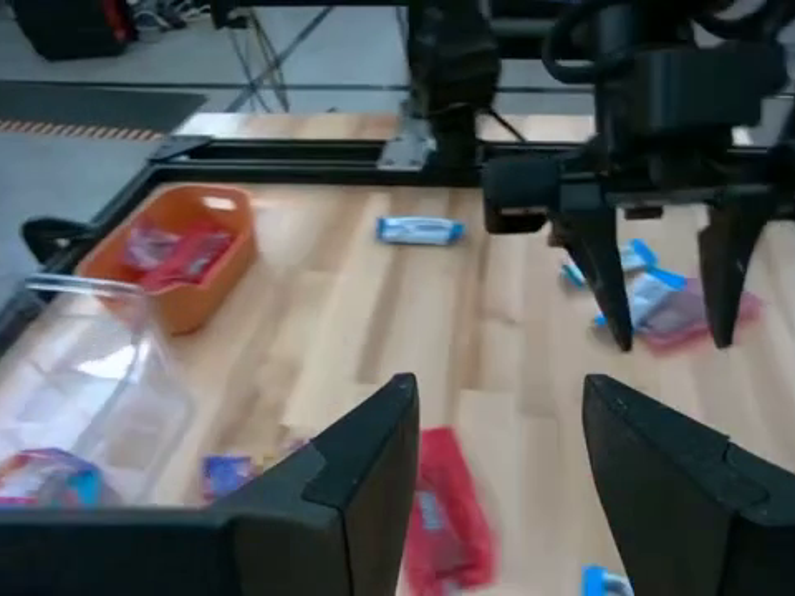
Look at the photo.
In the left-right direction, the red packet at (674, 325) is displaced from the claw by 17.3 cm right.
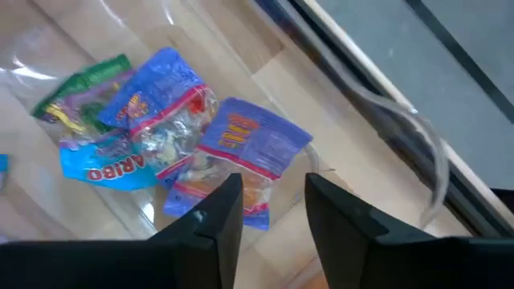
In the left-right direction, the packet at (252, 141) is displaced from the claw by 1.3 cm left.
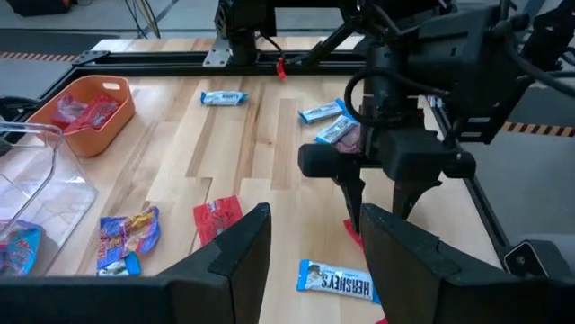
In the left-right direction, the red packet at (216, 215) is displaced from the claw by 10.7 cm left.
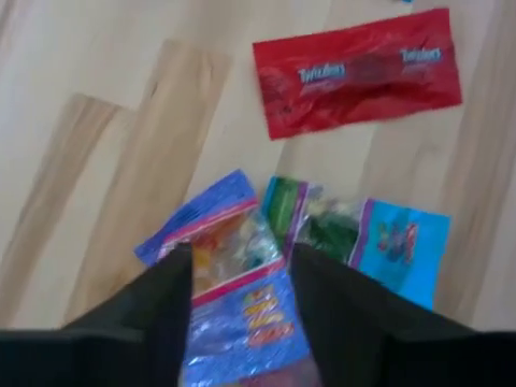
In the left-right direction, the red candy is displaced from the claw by 7.7 cm right.
